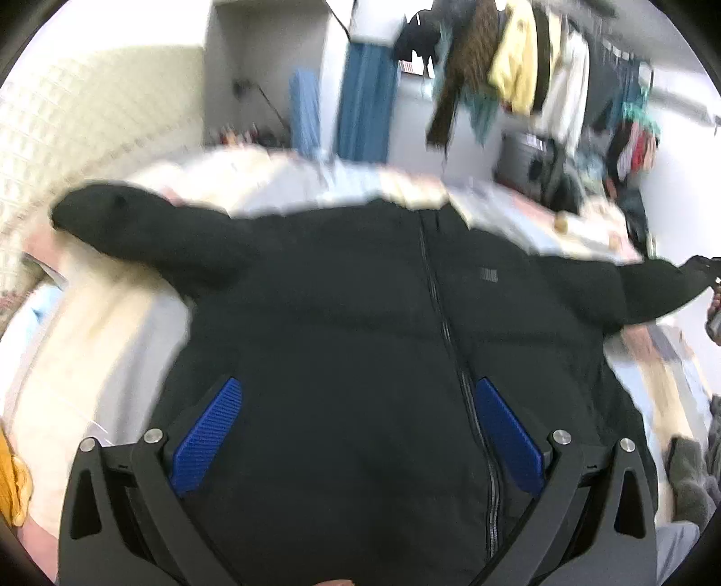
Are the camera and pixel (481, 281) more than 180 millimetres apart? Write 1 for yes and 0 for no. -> 1
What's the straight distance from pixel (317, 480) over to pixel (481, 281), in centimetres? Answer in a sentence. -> The segment joining pixel (317, 480) and pixel (481, 281) has a length of 33.6 centimetres.
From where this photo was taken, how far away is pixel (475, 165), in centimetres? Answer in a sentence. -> Pixel (475, 165) is at a depth of 201.8 centimetres.
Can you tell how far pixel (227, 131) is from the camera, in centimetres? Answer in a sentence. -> In camera coordinates, pixel (227, 131) has a depth of 105.2 centimetres.
